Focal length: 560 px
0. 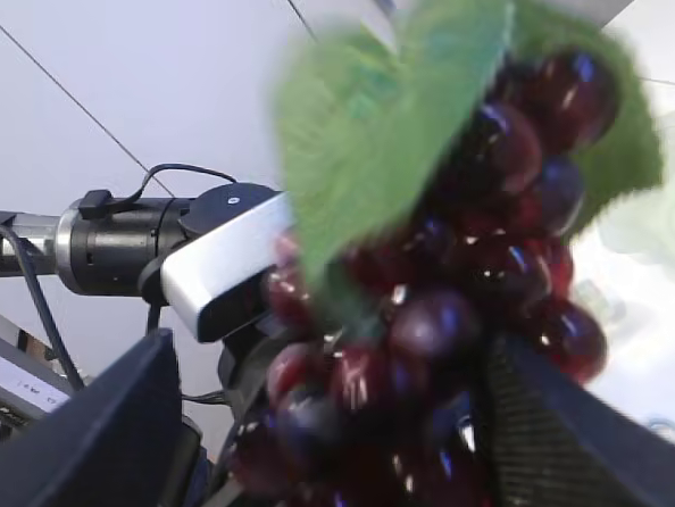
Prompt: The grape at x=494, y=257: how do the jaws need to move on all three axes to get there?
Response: Right: 3.5 centimeters; up: 2.1 centimeters; back: 0.2 centimeters.

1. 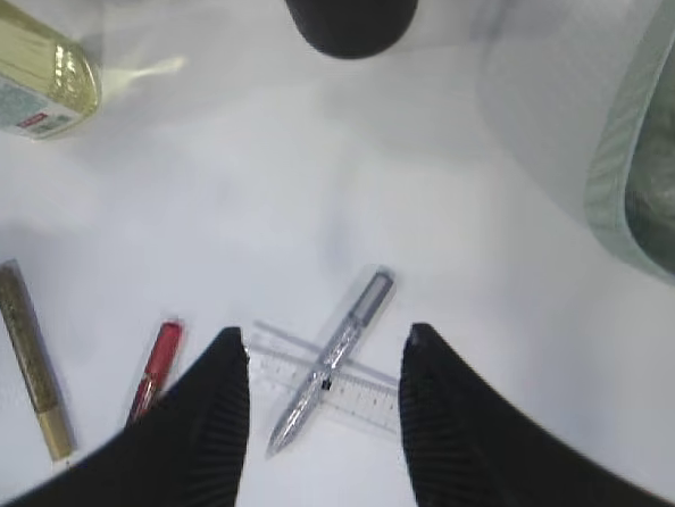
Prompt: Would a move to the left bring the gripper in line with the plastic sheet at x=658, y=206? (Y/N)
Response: N.

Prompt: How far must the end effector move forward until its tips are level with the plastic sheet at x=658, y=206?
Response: 18.2 centimeters.

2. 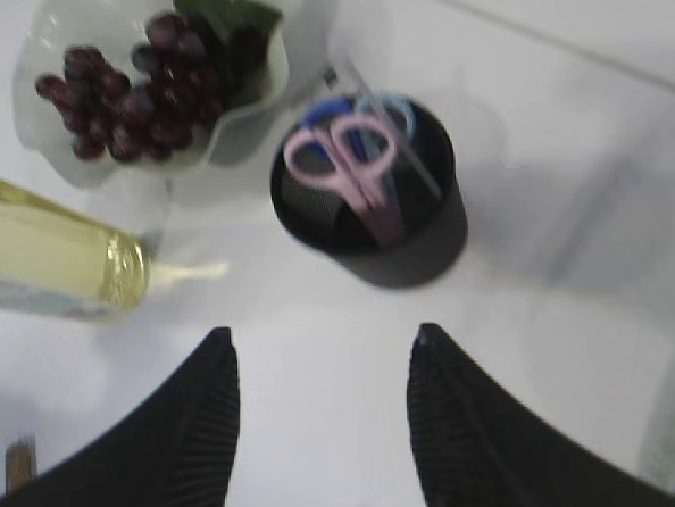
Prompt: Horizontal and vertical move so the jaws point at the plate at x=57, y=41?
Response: Left: 19.5 centimeters; up: 2.3 centimeters.

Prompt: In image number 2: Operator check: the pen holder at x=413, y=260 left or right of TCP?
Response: Right.

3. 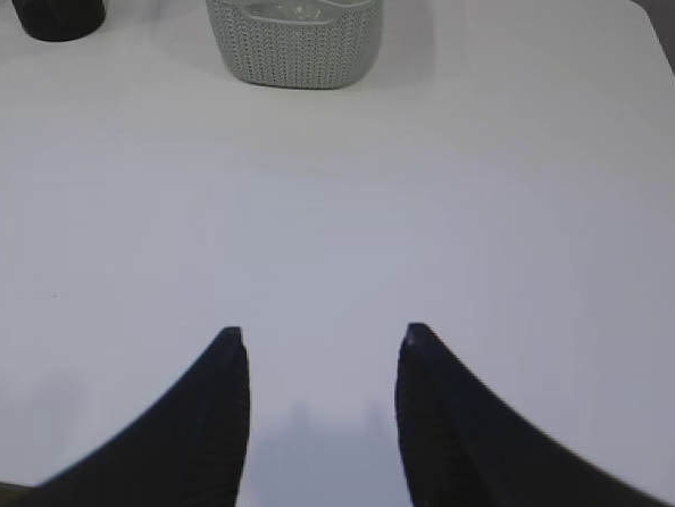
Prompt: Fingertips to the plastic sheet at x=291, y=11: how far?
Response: 37.8 centimeters.

